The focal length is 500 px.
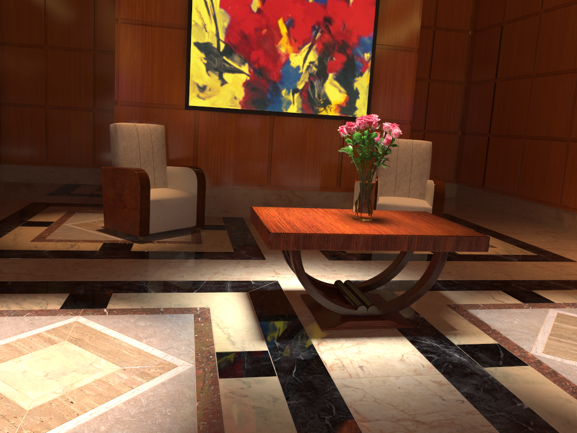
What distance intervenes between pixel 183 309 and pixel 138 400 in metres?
0.92

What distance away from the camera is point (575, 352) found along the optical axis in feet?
8.26

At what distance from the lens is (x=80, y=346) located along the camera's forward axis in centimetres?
225

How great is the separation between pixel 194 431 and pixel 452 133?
24.3ft

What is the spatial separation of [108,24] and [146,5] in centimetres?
229

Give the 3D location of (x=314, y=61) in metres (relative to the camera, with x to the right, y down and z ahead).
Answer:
(0.27, -1.43, 5.29)

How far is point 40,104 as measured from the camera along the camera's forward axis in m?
6.89

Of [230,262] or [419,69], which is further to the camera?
[419,69]

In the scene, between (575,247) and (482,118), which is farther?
(482,118)

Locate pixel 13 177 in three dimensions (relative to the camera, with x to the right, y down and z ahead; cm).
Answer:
(-386, -27, 701)

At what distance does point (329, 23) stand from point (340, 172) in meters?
1.61

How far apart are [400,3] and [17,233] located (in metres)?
4.43

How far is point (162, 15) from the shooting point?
16.4ft

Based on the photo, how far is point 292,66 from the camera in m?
5.25

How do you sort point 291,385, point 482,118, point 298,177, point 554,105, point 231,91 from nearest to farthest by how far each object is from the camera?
point 291,385
point 231,91
point 298,177
point 554,105
point 482,118

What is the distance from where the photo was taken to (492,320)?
2887 mm

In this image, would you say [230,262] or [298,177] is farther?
[298,177]

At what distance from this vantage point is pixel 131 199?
4.17 meters

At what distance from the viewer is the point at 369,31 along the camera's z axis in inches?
211

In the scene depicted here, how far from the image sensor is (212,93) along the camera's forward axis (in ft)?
16.9

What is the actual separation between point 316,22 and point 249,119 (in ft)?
4.03

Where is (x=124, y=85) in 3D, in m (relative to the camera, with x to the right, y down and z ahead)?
(-1.65, -1.12, 5.02)

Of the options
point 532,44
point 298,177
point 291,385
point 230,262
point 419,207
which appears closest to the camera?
point 291,385
